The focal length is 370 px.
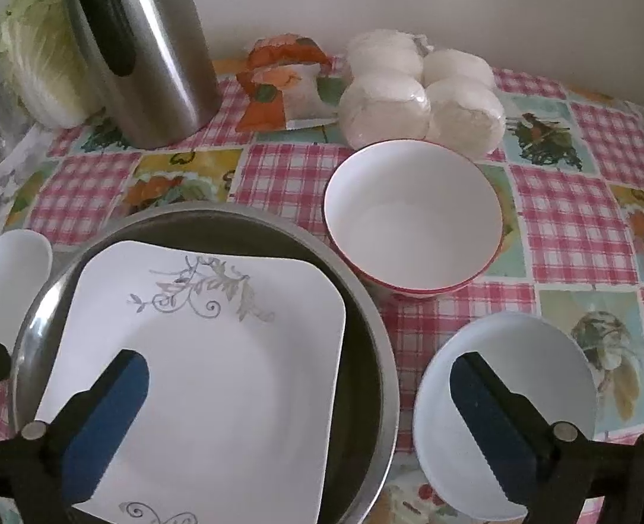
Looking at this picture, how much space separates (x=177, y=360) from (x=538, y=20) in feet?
1.765

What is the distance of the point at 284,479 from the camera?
6.00 inches

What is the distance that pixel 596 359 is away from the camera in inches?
8.40

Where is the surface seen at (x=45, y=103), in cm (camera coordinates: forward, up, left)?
(30.0, 18.1, 31.5)

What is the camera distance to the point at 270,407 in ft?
0.606

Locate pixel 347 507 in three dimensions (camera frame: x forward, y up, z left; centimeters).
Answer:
(14.0, -11.2, -1.4)

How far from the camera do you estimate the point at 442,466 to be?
0.166 metres

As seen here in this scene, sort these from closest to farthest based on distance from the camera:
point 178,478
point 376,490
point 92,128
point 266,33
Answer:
point 376,490 < point 178,478 < point 92,128 < point 266,33

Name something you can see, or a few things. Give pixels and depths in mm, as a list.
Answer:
- grey floral scroll [206,296]: 212 mm
- round stainless-steel basin [379,362]: 172 mm
- black handle [96,5]: 168 mm
- plain white round bowl [527,362]: 188 mm

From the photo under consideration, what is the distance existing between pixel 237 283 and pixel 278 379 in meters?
0.060

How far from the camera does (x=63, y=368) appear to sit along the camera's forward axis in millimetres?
173

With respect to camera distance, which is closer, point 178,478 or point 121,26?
point 178,478

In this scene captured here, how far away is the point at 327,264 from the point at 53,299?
0.596ft

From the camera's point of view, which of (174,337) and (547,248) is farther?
(547,248)

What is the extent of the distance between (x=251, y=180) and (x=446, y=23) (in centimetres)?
32.4

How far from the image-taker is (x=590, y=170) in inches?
11.78

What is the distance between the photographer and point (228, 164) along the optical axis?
1.037 ft

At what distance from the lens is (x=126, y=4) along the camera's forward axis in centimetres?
20.8
